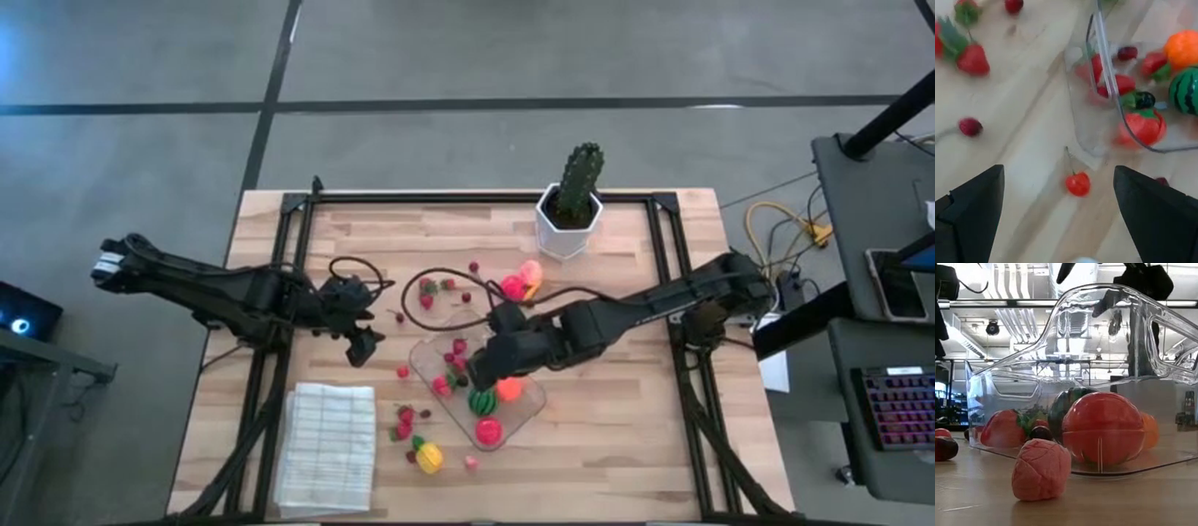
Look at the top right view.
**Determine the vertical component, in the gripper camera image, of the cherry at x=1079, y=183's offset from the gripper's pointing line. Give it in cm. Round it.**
7cm down

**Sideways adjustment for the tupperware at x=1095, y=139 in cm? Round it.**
6cm to the right

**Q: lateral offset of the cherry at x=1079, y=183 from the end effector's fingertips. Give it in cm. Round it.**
3cm to the right

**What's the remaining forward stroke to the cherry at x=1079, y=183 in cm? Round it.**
11cm

